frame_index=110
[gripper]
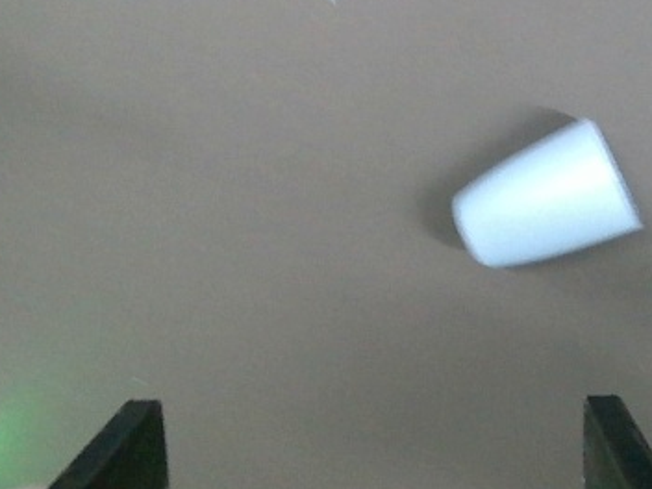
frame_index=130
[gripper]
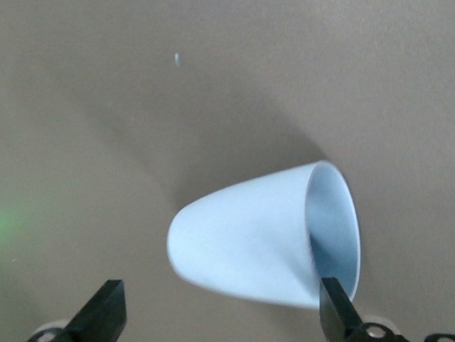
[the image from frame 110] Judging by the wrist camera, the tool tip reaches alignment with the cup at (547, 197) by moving up.
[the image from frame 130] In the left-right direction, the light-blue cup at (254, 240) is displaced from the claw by 0.6 in to the right.
